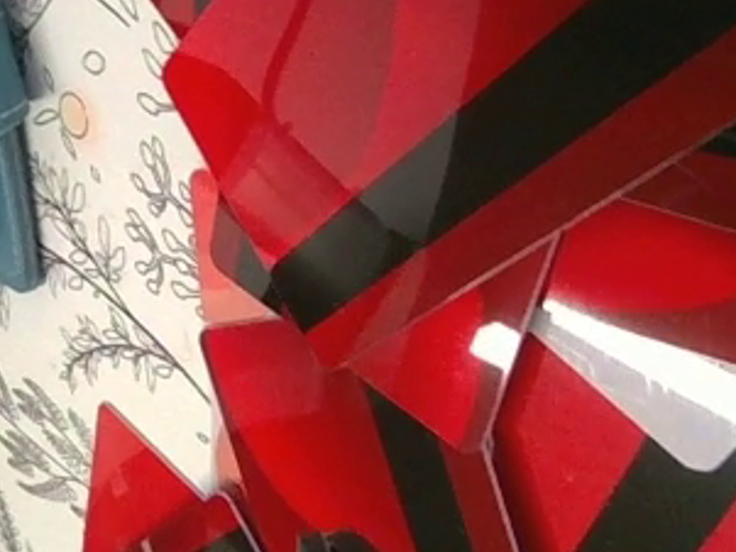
farther from lens, the spot at pixel (465, 448) or the spot at pixel (187, 541)	the spot at pixel (187, 541)
distance camera to the spot at pixel (326, 269)	15.1 cm
range to the spot at pixel (597, 81)	11.7 cm
camera range to the spot at pixel (216, 523)	19.0 cm
